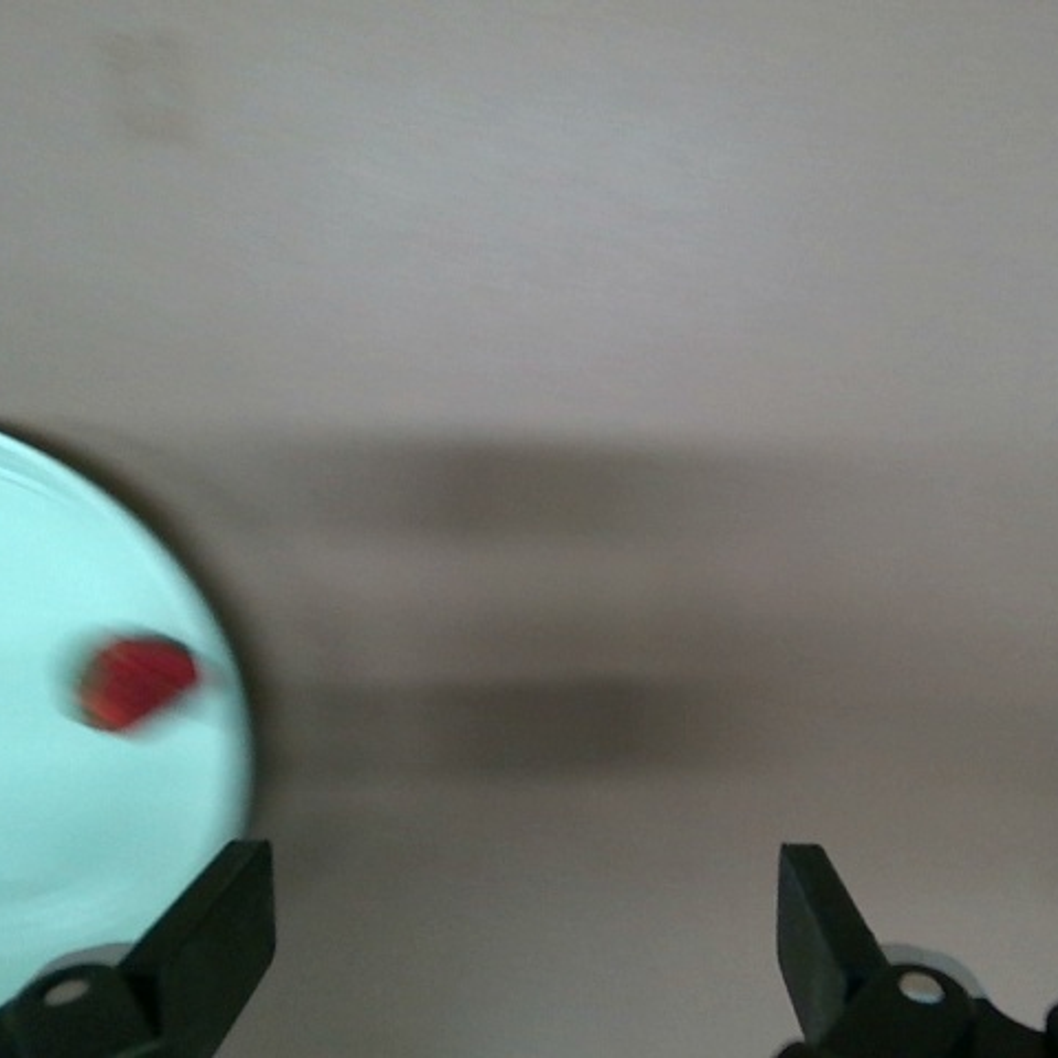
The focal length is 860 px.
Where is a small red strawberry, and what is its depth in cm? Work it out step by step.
Pixel: (137, 677)
Opposite edges: (111, 640), (153, 712)
Size in pixels = sqrt((153 - 111)^2 + (712 - 640)^2) = 83 px
Real size ≈ 2.6 cm
Distance from the camera = focal length * real size / size in pixels = 860 * 2.6 / 83 = 26.9 cm
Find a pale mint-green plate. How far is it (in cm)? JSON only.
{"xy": [34, 836], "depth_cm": 28.3}
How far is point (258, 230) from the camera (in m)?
0.248
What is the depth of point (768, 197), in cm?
25.3
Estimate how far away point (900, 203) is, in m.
0.255
